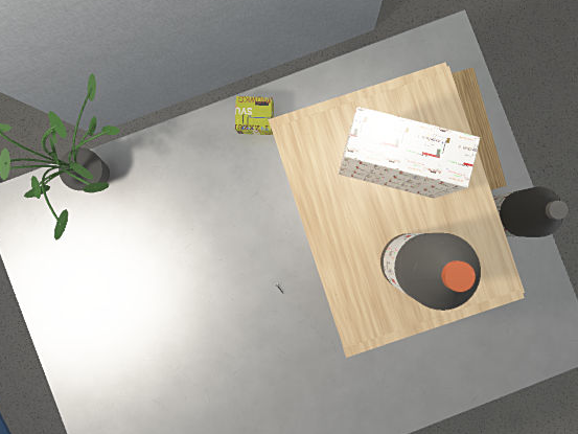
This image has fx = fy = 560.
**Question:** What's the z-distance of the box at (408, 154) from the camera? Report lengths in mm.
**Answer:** ~669mm

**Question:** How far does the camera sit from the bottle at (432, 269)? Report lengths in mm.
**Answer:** ~587mm

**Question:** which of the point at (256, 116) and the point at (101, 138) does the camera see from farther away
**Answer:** the point at (101, 138)

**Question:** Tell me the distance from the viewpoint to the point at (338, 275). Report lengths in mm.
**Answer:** ~866mm

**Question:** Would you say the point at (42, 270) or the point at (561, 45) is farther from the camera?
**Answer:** the point at (561, 45)

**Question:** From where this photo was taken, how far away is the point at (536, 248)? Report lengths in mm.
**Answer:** ~1179mm

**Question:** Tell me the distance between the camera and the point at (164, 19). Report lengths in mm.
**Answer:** ~1474mm

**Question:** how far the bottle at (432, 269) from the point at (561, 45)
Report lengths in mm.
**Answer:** ~1906mm

